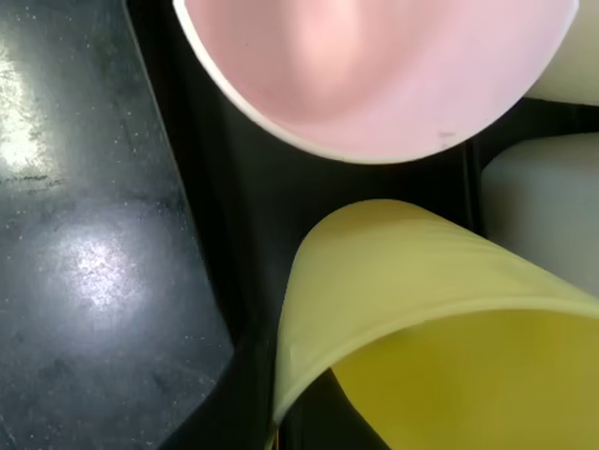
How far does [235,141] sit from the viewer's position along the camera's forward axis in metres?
0.154

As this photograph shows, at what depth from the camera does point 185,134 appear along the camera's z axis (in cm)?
15.1

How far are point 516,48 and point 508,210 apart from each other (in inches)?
3.00

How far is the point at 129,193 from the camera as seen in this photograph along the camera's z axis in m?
0.151

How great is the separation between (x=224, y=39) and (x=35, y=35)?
0.066 m

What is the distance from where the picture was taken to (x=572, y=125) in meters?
0.168

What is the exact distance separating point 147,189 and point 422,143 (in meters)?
0.109

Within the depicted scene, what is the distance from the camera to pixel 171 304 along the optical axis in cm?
16.6

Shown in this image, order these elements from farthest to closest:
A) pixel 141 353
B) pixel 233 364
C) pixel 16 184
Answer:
pixel 141 353, pixel 16 184, pixel 233 364

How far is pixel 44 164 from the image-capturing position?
140 millimetres

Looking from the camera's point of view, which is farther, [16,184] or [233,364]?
[16,184]

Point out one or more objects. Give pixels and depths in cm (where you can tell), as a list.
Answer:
- grey cup (564,199): 12.7 cm
- pink cup (366,63): 14.7 cm
- yellow cup (452,338)

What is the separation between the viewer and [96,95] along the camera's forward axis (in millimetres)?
140

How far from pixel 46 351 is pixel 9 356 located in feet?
0.048

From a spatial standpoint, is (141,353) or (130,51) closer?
(130,51)

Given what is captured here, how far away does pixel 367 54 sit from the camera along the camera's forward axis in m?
0.147

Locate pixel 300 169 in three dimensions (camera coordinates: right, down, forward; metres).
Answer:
(0.000, -0.022, 0.162)

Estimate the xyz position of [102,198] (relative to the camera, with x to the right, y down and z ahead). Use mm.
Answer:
(-76, -10, 149)
